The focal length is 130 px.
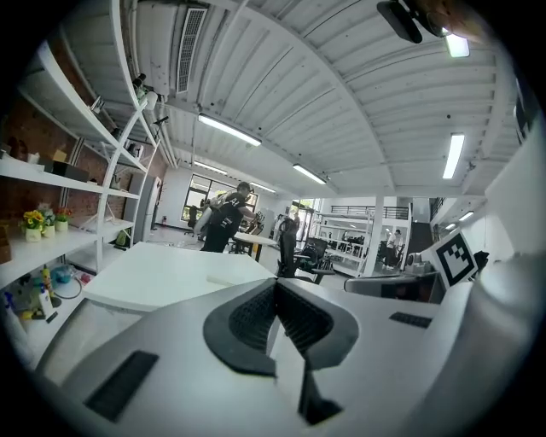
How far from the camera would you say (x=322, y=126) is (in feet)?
6.412

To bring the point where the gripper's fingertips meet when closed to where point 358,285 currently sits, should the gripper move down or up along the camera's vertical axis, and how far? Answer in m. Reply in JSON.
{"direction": "down", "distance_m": 0.047}

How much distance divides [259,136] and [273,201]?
313.4 centimetres

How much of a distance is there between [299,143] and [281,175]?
6.208ft

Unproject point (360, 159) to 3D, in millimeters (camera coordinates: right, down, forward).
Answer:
(1966, -1321, 2477)

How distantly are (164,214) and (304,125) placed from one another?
5.751 m

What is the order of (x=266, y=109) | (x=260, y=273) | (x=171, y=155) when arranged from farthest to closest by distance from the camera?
(x=171, y=155) > (x=266, y=109) > (x=260, y=273)

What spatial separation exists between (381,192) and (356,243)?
183.3 cm

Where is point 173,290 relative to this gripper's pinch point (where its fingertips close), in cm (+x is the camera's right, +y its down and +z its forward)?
(-35.1, 19.9, 22.5)

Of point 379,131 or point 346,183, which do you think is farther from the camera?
point 346,183

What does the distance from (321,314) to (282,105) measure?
2.477 m

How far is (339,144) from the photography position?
2.277 meters

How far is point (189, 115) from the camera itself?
204.9 centimetres

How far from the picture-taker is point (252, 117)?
2062 millimetres

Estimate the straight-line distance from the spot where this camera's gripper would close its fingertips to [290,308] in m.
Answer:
0.031

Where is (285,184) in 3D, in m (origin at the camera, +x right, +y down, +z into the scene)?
(0.439, -1.293, 5.074)

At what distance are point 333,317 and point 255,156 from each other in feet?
13.074

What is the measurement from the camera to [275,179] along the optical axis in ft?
16.388

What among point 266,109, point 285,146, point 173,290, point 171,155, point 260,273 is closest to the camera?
point 173,290

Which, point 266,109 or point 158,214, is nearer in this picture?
point 266,109

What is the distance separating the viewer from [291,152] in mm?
3002

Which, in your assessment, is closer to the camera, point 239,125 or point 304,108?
point 304,108

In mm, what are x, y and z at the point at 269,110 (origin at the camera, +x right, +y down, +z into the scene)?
(-92, -1841, 1850)

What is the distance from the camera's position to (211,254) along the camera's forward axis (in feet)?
2.734

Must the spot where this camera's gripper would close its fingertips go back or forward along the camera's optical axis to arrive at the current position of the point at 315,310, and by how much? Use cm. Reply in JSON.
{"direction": "back", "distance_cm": 4.2}

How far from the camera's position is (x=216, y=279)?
0.489m

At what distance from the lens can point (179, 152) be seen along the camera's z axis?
12.440 feet
